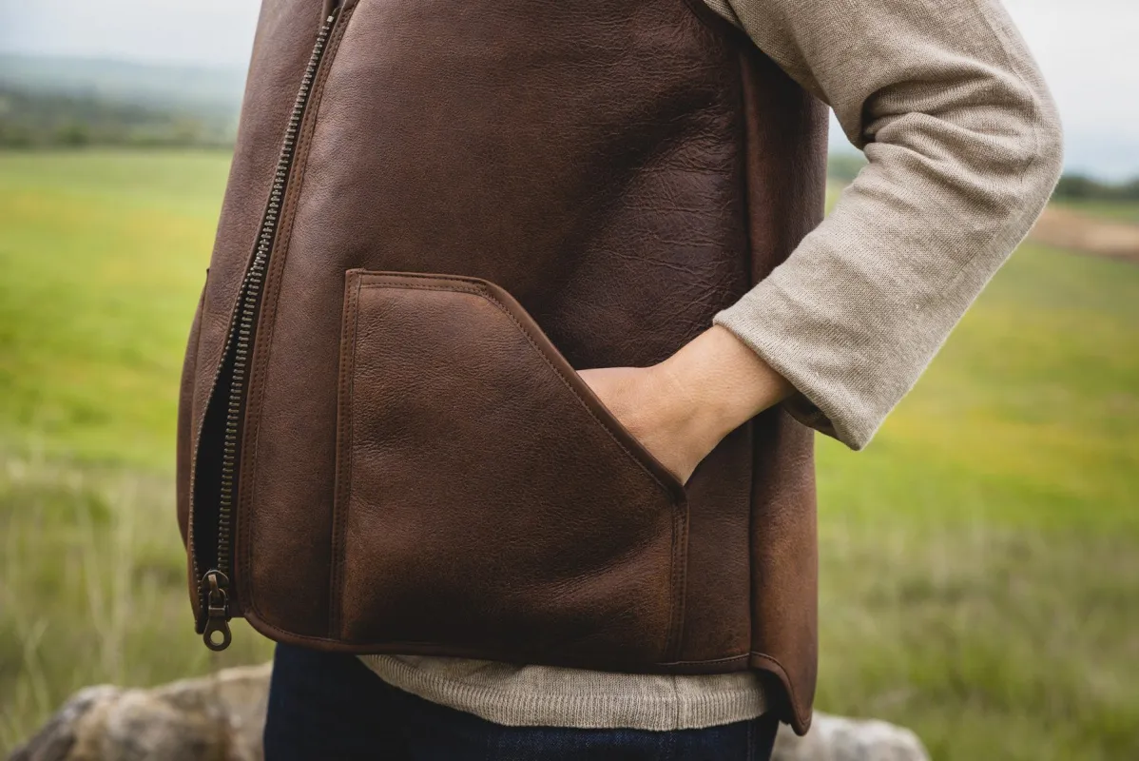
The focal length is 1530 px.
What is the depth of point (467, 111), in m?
0.77
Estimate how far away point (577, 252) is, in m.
0.79
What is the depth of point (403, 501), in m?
0.77
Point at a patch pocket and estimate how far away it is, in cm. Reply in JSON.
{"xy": [491, 489], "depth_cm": 76.9}
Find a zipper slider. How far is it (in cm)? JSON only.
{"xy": [214, 611], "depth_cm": 82.0}
